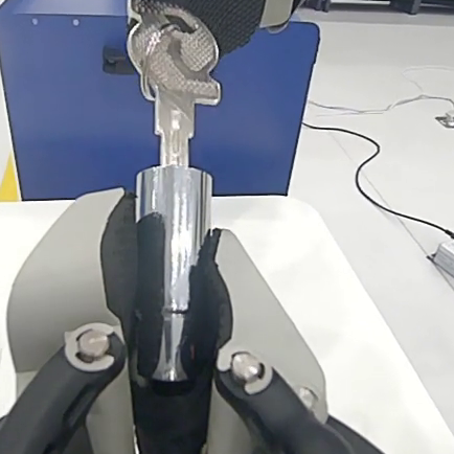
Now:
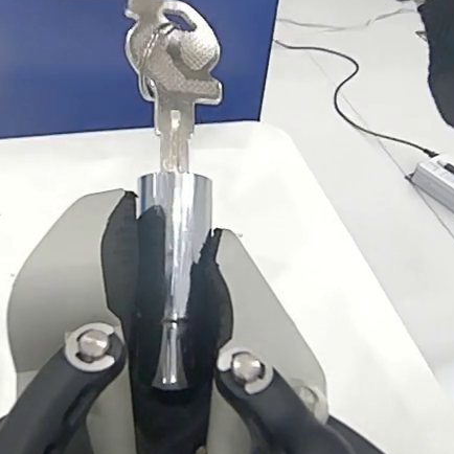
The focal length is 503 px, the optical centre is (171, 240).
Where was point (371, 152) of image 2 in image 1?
[394, 231]
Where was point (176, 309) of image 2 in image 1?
moved
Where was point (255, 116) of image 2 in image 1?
[284, 191]
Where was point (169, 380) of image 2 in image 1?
moved
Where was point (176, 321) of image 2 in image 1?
moved
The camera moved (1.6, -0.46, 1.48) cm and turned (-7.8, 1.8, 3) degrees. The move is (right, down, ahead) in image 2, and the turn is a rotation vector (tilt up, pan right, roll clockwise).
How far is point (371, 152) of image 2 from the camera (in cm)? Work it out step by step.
In image 1: (394, 231)
Lens distortion: small
With the camera's turn undone = (394, 231) rotated by (7.8, -1.8, -3) degrees = (376, 151)
Shift in x = 376 - 371 = 5 px, too small to triangulate
Depth ≈ 168.2 cm
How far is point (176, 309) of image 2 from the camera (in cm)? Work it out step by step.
In image 1: it moved, so can't triangulate
Depth ≈ 11.0 cm
